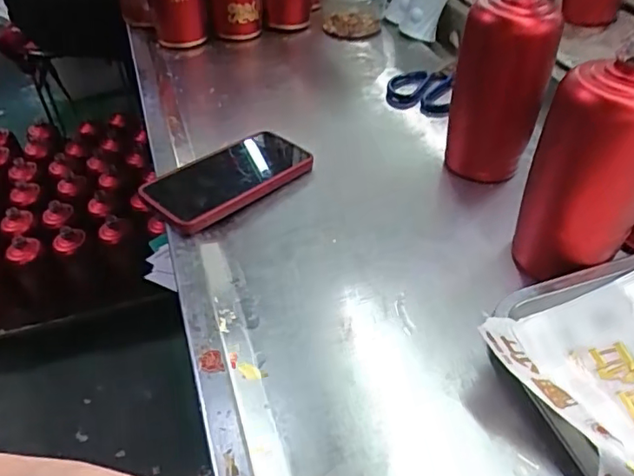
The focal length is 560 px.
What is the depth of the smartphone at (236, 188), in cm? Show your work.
Opposite edges: (159, 217), (300, 146)
True size parallel to the image plane ≈ 15.8 cm
Size in the image = sqrt((300 - 159)^2 + (217 - 146)^2) = 158 px
Distance = focal length * true size / size in the image = 560 * 15.8 / 158 = 56.0 cm
